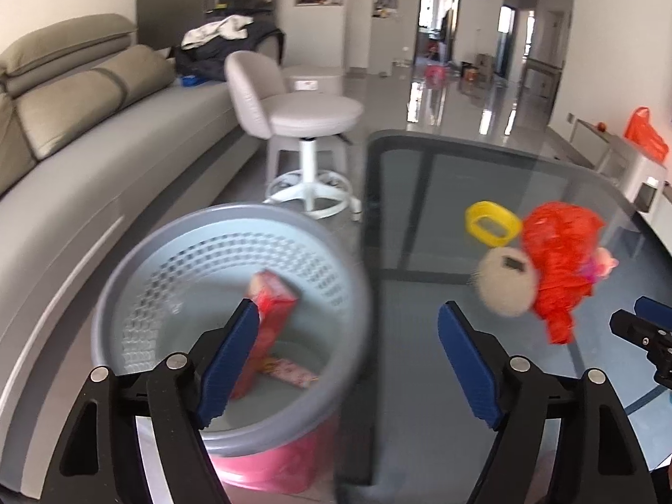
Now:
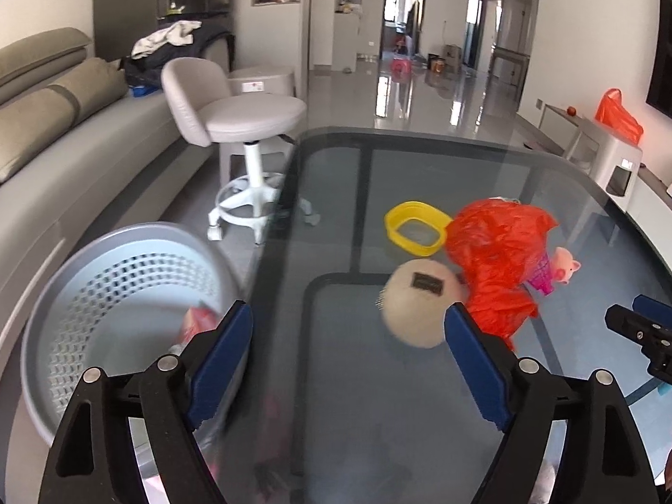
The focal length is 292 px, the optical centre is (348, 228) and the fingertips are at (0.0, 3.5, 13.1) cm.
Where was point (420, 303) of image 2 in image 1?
[511, 279]
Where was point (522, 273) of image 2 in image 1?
[582, 260]
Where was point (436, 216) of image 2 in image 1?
[503, 214]
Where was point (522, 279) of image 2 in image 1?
[582, 265]
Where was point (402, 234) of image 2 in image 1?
[479, 227]
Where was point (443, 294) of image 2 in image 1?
[525, 274]
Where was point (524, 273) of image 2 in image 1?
[583, 261]
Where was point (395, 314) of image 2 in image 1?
[492, 287]
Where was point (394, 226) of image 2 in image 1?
[471, 221]
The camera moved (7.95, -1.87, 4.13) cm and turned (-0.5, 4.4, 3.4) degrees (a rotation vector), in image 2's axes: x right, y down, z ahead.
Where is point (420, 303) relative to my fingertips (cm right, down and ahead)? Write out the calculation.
Match in image 1: (511, 279)
Lens distortion: too large to triangulate
Depth by eye ≈ 20.2 cm
Right of the camera ≈ 5.2 cm
Down from the camera ≈ 5.4 cm
Offset = (right, down, depth) − fingertips = (5.2, 5.4, 20.2) − (0.0, 3.5, 13.1) = (5.2, 1.9, 7.1) cm
Between the fingers? no
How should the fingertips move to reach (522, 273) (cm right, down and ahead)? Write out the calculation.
Match in image 1: (582, 260)
Lens distortion: significant, but it mostly cancels in the depth
With the camera's turn undone = (582, 260) rotated by (0.5, -4.4, -3.4) degrees = (548, 243)
Shift in y = 243 − 273 = -30 px
Pixels from centre = 243 − 228 = 15 px
Depth = (focal length × move down − pixels from centre × move ahead) ÷ shift = (292 × (-1.87) − 15 × 4.13) ÷ (-30) = (-546.04 − 61.95) ÷ (-30) = -607.99 ÷ (-30) = 20.3 cm
Right of the camera ≈ 13.9 cm
Down from the camera ≈ 3.6 cm
Offset = (right, down, depth) − fingertips = (13.9, 3.6, 20.3) − (0.0, 3.5, 13.1) = (13.9, 0.1, 7.2) cm
Between the fingers? no
